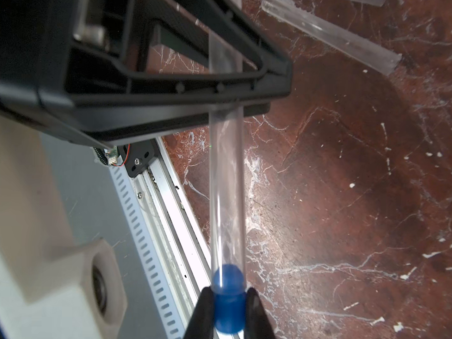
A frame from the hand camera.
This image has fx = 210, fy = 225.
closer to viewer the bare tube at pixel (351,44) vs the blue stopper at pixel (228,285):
The blue stopper
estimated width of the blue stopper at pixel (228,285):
12 millimetres
